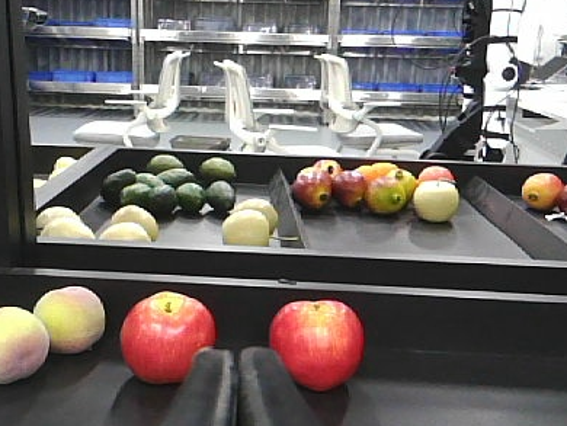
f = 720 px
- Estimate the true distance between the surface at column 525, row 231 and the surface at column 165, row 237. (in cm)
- 61 cm
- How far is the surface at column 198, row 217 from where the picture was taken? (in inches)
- 52 in
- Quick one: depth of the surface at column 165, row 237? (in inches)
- 47 in
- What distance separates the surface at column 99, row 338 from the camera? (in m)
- 0.80 m
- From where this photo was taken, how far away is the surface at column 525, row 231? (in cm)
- 126 cm
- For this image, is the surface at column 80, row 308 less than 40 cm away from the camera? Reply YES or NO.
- NO
